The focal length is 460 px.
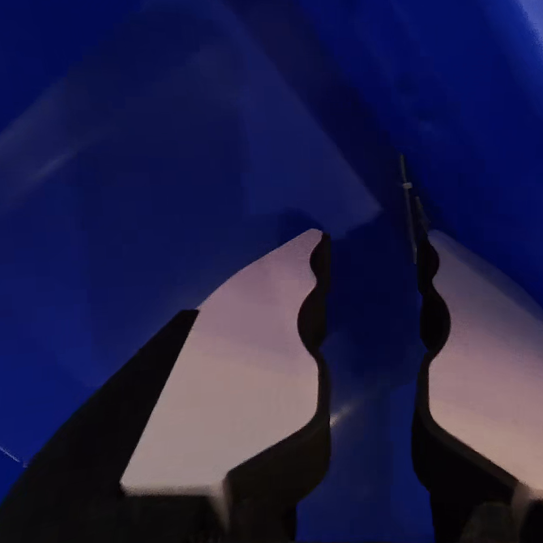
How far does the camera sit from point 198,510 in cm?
6.5

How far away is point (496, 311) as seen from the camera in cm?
8.8

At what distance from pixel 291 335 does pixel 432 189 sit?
62mm

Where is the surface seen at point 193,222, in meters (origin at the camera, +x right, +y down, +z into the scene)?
(-0.023, -0.016, 0.156)

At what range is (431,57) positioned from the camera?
0.060 metres

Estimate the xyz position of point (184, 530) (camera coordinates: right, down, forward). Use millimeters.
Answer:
(-10, 33, 62)

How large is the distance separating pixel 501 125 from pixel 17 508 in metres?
0.080

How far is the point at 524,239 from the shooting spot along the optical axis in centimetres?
7.5

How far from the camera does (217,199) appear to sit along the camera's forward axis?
15.2 centimetres

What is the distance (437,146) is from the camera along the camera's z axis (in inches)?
3.43

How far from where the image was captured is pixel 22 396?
191 millimetres

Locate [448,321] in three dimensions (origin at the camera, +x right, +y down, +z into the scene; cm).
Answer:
(3.6, 1.0, 8.8)

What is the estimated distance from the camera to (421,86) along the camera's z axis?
0.238ft

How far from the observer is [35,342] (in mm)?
181
